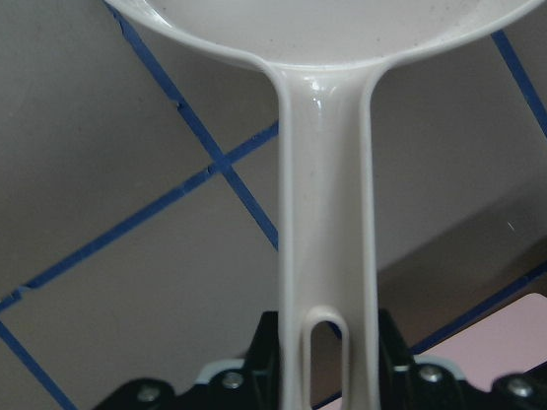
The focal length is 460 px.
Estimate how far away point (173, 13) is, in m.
0.213
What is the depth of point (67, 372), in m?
0.393
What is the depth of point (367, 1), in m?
0.214
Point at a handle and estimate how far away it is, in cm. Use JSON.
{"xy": [327, 220], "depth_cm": 15.6}
